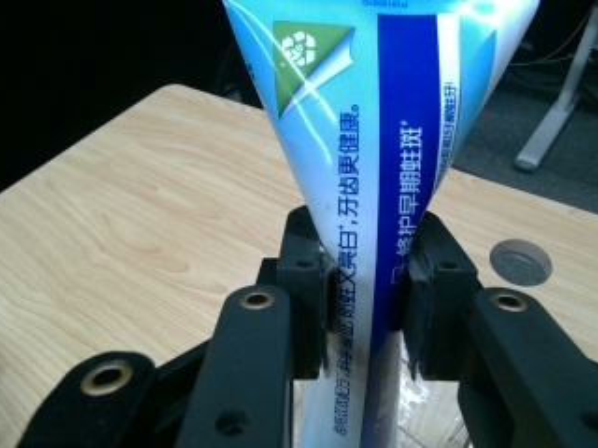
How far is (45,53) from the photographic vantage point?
85.0cm

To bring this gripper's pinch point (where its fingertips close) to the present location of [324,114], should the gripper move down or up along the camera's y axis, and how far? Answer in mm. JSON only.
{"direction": "up", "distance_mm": 26}

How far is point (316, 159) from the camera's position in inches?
2.99

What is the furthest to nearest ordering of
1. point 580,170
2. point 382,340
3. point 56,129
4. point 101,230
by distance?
1. point 580,170
2. point 56,129
3. point 101,230
4. point 382,340

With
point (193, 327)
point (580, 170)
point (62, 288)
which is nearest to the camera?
point (193, 327)

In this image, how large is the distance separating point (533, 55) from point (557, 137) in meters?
0.535

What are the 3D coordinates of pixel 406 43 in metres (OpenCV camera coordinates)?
(0.018, -0.030, 0.067)

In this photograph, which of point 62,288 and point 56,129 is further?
point 56,129

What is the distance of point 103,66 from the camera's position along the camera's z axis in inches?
37.85

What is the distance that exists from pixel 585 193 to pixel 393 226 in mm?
1372

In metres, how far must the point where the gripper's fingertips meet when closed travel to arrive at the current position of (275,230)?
0.294

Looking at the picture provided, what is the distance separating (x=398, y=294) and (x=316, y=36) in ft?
0.171

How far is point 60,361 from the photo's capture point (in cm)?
34.6

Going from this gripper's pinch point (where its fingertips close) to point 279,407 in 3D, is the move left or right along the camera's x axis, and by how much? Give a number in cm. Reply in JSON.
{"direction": "left", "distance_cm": 1.9}

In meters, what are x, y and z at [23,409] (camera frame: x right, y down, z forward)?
(-0.210, 0.142, 0.323)

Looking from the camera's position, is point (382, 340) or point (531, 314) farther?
point (382, 340)

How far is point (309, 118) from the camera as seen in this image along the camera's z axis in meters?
0.073

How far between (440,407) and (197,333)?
0.196 m

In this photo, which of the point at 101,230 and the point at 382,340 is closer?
the point at 382,340

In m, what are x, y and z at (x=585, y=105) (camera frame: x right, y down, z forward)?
(1.060, -0.439, 1.422)

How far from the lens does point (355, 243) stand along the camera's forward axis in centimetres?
8.0

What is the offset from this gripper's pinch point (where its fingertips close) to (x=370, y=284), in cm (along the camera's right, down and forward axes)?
(-0.2, 0.6, -2.9)

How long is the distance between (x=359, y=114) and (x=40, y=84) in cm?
99.1

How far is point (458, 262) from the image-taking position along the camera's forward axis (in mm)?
75

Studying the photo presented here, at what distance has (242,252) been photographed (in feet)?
1.282

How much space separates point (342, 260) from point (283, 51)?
41mm

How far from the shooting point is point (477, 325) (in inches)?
2.66
